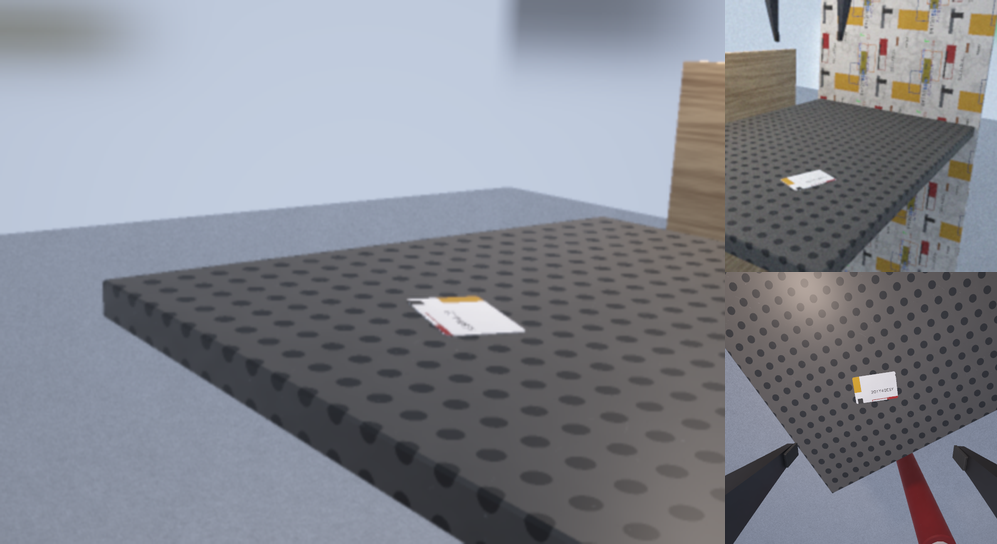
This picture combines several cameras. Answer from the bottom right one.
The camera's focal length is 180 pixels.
Say whether the spot at pixel 775,291 is located less than 200 millimeters from the camera that shot this.
1. No
2. Yes
=> 1
What's the camera's distance to the card at 875,387?
1. 103 millimeters
2. 191 millimeters
3. 354 millimeters
=> 3
So how far away from us is the spot at pixel 929,486 in this picture?
1. 3834 millimeters
2. 2302 millimeters
3. 1382 millimeters
4. 830 millimeters
=> 3
Estimate depth: the spot at pixel 905,453.
1. 792 millimeters
2. 387 millimeters
3. 189 millimeters
=> 2
